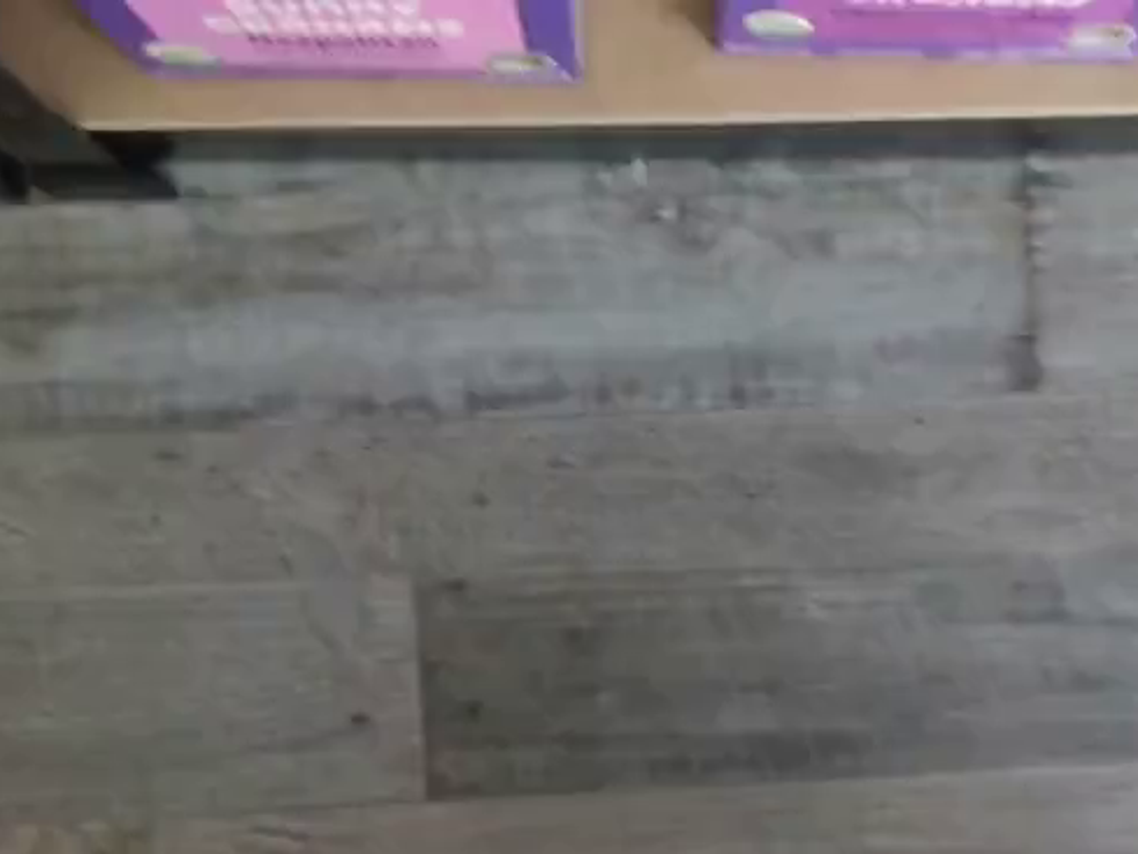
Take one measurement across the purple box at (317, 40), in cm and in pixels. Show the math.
Real size ≈ 13.6 cm
Edge pixels: (115, 40), (578, 40)
Size in pixels = 578 − 115 = 463 px
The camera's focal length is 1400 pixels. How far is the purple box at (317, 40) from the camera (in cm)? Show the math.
Depth = focal length × real size / size in pixels = 1400 × 13.6 / 463 = 41.1 cm
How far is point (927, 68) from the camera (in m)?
0.462
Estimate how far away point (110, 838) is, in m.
0.524
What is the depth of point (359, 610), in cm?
52.6
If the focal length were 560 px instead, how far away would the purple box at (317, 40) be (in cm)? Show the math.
Depth = focal length × real size / size in pixels = 560 × 13.6 / 463 = 16.4 cm
